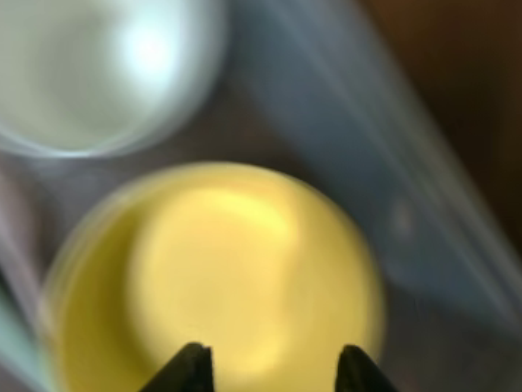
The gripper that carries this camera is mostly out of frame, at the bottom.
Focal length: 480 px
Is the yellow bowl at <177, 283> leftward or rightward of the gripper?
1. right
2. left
2.
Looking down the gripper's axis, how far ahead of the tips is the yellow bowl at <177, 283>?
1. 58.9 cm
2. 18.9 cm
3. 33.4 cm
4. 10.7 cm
4.
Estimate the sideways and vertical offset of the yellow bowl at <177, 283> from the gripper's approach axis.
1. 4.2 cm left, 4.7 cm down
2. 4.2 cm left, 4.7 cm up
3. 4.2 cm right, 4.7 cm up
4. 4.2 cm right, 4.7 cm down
1.
